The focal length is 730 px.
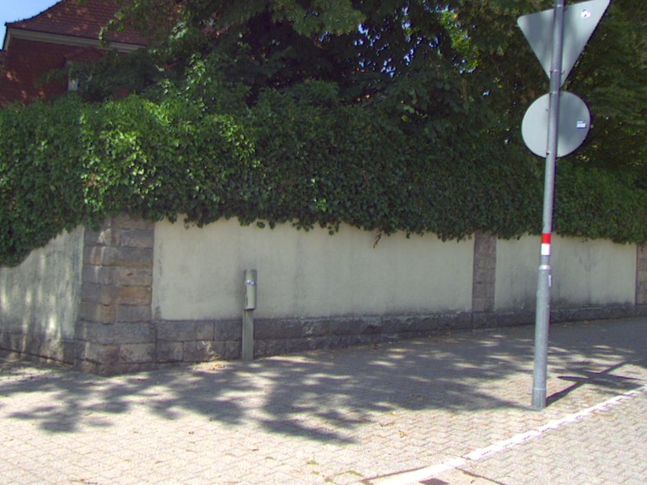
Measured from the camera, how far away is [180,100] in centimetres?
849

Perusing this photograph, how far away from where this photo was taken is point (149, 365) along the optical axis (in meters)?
8.12

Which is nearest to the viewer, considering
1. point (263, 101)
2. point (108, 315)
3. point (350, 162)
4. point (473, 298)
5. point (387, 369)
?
point (108, 315)

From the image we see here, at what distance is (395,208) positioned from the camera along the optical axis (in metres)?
10.6

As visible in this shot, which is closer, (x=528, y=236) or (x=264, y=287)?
(x=264, y=287)

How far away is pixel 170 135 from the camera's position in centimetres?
815

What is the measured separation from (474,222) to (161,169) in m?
5.69

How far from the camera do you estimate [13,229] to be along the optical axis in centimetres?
902

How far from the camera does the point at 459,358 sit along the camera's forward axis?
9.41m

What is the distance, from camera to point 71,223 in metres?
8.39

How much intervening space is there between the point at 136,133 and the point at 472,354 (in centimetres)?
505

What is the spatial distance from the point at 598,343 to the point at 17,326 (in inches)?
317

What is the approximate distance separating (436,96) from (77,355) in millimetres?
6286

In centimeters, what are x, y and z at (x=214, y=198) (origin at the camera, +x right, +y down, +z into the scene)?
(-129, -50, 853)

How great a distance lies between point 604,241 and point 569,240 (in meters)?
1.28

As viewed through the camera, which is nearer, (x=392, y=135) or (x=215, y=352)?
(x=215, y=352)

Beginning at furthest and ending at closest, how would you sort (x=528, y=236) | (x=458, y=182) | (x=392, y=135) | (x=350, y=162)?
(x=528, y=236)
(x=458, y=182)
(x=392, y=135)
(x=350, y=162)

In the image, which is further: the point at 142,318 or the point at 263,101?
the point at 263,101

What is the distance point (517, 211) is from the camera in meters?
12.6

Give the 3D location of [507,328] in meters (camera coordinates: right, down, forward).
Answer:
(2.86, 1.33, 12.36)

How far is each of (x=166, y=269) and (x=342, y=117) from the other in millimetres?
3123

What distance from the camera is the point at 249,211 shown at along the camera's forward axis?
29.7 feet

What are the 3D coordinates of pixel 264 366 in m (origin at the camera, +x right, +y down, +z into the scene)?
(-0.69, 1.39, 8.50)
